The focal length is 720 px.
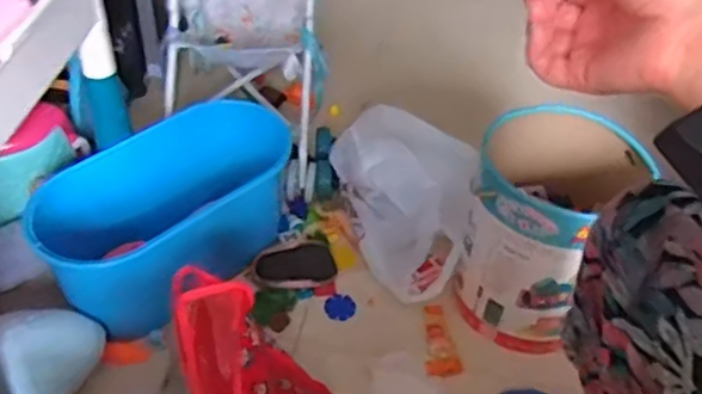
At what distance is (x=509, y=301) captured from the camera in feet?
3.251

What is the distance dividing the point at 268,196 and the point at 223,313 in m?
0.443

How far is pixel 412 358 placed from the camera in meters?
1.036

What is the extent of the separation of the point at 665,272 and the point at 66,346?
0.743 m

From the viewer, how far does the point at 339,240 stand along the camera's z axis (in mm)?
1164

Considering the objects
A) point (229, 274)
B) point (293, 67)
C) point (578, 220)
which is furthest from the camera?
point (293, 67)

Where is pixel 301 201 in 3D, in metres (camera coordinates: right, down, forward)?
(-0.084, 0.007, 1.215)

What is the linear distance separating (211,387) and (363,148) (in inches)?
19.85

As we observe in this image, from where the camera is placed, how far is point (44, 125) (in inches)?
42.41

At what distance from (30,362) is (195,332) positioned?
28.1 cm

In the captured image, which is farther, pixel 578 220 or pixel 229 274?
pixel 229 274

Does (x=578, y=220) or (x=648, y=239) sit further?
(x=578, y=220)

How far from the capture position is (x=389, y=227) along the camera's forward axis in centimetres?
114.5

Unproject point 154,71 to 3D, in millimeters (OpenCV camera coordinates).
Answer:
(-378, -243, 1383)

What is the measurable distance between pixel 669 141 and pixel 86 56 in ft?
2.556

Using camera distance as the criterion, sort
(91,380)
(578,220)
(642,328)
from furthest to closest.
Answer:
(91,380) → (578,220) → (642,328)

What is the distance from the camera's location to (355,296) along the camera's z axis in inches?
43.85

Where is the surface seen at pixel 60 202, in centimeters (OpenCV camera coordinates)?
(-40.9, 0.8, 101.0)

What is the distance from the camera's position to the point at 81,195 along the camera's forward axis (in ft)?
3.398

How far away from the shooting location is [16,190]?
1.047 m

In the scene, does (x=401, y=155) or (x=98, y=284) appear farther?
(x=401, y=155)

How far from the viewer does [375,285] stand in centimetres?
111.9

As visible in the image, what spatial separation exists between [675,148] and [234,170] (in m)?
0.878
